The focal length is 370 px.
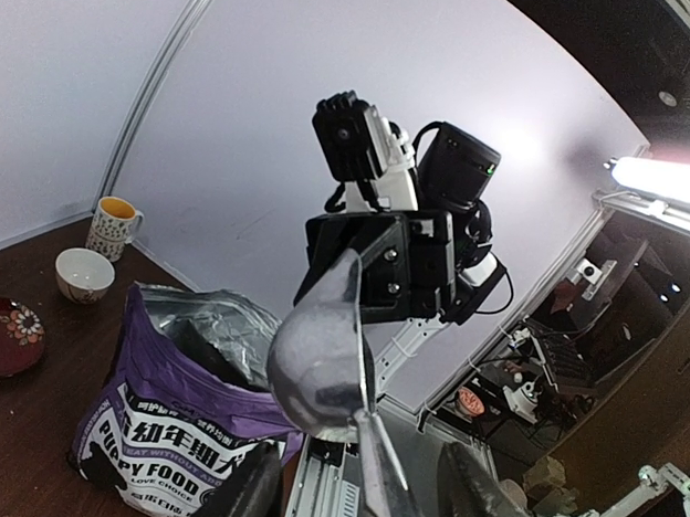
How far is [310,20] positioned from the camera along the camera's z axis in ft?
2.244

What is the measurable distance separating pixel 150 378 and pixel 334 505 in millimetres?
464

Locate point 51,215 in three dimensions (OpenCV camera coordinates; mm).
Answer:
(-669, -101, 665)

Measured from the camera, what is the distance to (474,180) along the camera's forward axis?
11.14 inches

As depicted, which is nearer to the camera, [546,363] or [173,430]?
[173,430]

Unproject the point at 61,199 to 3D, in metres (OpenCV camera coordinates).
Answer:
(-0.646, -0.138, 0.674)

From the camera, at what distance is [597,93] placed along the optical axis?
0.646 m

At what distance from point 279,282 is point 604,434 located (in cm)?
279.6

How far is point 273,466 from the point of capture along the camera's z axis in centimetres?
8.6

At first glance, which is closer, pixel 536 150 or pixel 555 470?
pixel 536 150

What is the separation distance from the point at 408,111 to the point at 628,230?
1.829 ft

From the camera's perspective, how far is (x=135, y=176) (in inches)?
32.62

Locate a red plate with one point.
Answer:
(10, 335)

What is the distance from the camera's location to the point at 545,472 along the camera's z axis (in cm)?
220.8

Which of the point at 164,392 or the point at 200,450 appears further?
the point at 200,450

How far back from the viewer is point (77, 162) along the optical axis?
2.197 ft

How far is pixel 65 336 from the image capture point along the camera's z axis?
49.5cm

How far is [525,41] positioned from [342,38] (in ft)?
1.290
